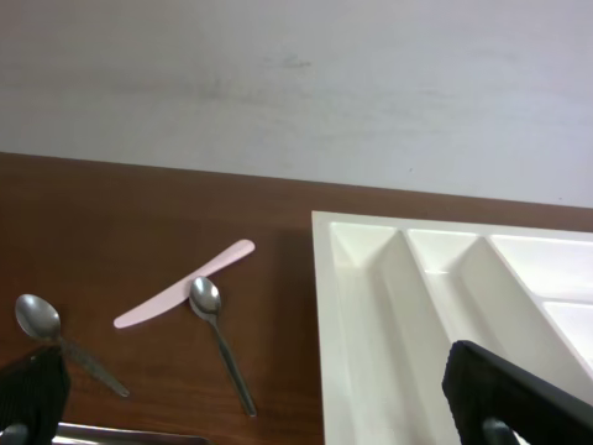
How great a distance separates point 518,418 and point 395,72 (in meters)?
0.538

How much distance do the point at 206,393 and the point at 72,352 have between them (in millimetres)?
113

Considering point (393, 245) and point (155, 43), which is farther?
point (155, 43)

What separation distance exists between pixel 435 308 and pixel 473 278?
11.7 centimetres

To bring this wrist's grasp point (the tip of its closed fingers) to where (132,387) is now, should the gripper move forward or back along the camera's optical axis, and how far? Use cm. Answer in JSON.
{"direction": "forward", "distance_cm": 18.1}

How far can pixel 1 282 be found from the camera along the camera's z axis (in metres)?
0.355

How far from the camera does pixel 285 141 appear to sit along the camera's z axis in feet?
1.963

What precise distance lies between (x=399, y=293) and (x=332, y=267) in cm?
8.3

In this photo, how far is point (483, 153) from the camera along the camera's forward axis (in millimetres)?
594

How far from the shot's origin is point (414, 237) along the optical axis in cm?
42.4

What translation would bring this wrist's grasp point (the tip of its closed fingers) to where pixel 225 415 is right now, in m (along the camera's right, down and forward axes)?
(-0.039, 0.097, 0.172)

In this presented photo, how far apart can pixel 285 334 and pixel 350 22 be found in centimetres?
40.6

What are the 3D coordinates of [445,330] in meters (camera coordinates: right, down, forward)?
(0.107, 0.078, 0.300)

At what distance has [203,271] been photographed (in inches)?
15.64

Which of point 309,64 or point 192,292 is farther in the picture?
point 309,64

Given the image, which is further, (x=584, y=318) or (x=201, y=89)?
(x=201, y=89)

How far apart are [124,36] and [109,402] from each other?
489 mm

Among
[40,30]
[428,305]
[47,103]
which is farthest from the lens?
[47,103]

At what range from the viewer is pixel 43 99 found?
0.587m

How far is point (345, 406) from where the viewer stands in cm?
23.0

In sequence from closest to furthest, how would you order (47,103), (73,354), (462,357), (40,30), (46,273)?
(462,357), (73,354), (46,273), (40,30), (47,103)

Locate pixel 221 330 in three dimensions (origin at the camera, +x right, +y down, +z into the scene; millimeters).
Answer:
(-64, 91, 335)

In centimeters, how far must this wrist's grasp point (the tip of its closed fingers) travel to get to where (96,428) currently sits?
21.7

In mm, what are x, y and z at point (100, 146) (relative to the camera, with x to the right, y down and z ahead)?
(-314, -122, 616)

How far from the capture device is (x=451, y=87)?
1.821 ft

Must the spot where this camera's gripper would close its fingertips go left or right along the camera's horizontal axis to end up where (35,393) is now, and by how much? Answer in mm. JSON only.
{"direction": "left", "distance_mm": 44}

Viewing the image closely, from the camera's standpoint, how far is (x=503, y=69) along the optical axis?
543 millimetres
